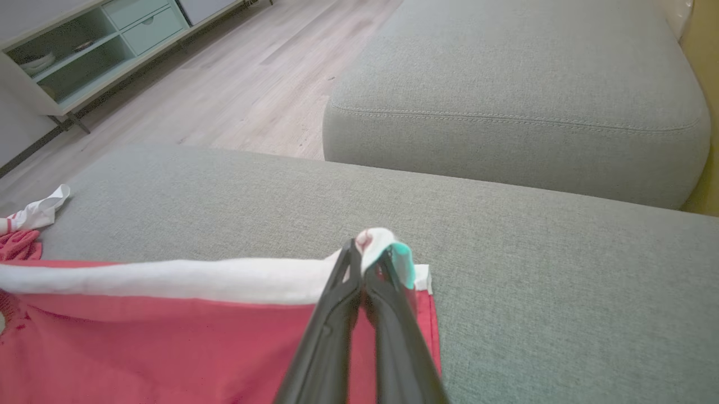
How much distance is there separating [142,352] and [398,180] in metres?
0.25

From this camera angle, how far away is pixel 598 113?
331mm

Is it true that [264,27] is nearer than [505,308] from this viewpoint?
No

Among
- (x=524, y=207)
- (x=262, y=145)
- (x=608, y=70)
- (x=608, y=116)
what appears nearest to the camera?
(x=524, y=207)

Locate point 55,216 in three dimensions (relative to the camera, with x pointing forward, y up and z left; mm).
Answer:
(365, 10, 422)

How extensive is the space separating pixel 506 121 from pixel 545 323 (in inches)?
11.68

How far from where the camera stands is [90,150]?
141.9cm

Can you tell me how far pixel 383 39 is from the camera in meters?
0.55

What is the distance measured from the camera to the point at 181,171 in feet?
1.23

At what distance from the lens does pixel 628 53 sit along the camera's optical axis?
1.232 feet

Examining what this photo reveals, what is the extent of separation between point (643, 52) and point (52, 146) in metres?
2.57

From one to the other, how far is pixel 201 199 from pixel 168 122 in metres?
1.43

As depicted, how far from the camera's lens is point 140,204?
0.33 meters

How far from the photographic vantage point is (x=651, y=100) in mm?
325

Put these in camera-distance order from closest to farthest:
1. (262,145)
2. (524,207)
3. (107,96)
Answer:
1. (524,207)
2. (262,145)
3. (107,96)

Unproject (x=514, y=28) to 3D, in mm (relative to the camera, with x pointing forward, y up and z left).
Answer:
(453, 331, -260)

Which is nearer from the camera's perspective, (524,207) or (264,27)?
(524,207)

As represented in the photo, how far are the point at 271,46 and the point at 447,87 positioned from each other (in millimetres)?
1811

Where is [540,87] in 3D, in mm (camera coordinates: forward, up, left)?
(363, 184, -241)

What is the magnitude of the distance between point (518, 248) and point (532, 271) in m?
0.02

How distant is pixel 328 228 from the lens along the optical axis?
9.74 inches

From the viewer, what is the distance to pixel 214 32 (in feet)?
7.67

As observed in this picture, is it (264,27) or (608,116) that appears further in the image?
(264,27)
